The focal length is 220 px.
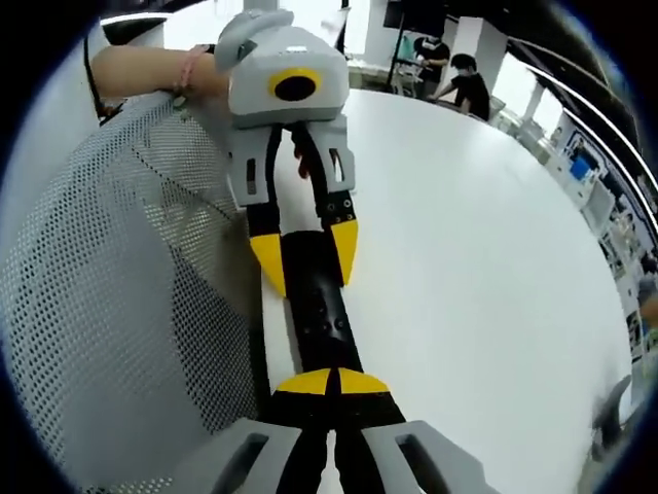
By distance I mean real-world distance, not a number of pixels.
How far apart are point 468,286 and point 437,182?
0.167m

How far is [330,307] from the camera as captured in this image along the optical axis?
14.3 cm

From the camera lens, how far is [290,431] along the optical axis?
52 millimetres

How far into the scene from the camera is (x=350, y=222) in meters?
0.152

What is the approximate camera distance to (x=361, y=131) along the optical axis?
1.120 feet

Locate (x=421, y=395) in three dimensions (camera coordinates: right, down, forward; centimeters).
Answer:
(6.6, 9.6, 12.6)

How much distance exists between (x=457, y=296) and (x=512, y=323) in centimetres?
8.0

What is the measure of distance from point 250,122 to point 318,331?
14.5cm

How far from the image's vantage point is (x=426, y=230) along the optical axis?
21.4 cm

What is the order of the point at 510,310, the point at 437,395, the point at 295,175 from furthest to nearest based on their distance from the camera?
the point at 295,175 → the point at 510,310 → the point at 437,395

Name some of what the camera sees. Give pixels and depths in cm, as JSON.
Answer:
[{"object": "remote", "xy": [319, 309], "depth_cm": 14.1}]

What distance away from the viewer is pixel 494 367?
0.135 m

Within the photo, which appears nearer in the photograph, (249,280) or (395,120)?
(249,280)

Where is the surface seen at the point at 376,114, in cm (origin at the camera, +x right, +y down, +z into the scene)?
(11.1, -34.9, 41.6)

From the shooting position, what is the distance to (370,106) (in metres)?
0.456

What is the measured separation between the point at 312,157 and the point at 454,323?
17.7 cm

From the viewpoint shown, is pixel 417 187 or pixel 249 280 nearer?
pixel 249 280

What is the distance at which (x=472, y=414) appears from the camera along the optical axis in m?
0.114
